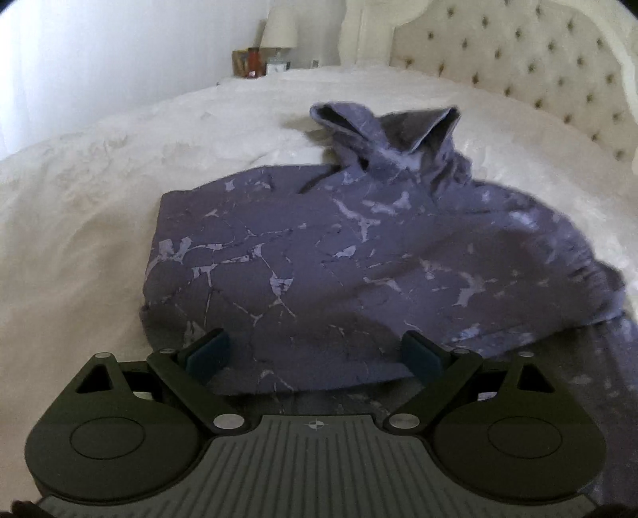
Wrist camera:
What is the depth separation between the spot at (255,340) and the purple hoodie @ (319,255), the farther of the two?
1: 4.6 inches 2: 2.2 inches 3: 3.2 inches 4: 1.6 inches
2
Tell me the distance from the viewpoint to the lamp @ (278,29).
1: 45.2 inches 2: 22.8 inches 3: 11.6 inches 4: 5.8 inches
1
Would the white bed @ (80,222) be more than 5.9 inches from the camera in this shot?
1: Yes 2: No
1
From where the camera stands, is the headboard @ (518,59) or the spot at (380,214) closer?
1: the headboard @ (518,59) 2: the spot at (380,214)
2
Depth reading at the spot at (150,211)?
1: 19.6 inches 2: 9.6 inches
2
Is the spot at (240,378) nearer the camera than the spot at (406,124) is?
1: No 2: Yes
2
